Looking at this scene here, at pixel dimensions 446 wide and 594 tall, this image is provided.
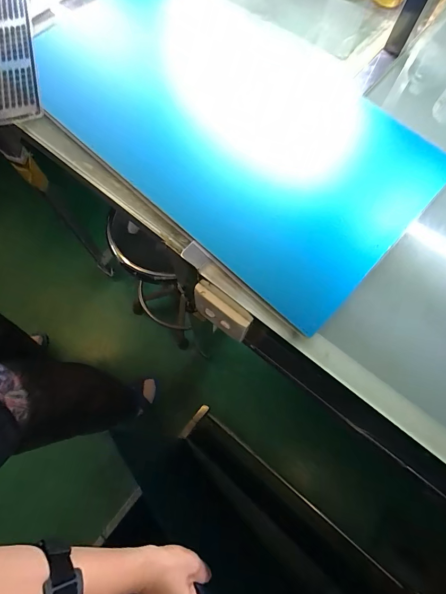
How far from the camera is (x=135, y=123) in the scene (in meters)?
0.915

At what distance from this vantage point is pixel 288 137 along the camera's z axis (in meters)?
0.726

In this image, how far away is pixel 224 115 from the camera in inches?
31.31

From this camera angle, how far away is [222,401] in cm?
109.6

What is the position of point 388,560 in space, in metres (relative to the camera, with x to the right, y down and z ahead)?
(0.494, 0.793, 0.876)

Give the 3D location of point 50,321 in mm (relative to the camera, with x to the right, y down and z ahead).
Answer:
(-751, 112, 1313)

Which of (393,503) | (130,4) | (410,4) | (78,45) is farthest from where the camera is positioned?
(393,503)

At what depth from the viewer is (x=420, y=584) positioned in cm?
81.3

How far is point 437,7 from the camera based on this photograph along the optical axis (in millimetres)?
648

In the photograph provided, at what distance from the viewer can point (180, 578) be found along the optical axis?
335mm

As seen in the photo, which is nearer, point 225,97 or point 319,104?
point 319,104

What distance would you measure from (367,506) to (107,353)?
3.610 ft

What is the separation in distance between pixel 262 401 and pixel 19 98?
3.210 ft

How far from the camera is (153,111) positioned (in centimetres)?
87.3

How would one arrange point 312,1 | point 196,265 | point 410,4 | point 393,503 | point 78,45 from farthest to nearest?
point 393,503
point 78,45
point 312,1
point 410,4
point 196,265

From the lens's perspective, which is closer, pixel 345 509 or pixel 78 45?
pixel 78 45

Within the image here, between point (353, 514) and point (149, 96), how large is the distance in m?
1.419

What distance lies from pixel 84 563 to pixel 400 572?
100.5cm

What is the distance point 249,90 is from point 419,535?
1.298m

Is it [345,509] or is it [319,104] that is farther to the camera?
[345,509]

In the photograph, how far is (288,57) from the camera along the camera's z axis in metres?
0.593

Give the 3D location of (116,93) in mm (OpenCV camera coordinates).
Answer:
(-301, -570, 881)

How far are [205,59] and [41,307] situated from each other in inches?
44.66
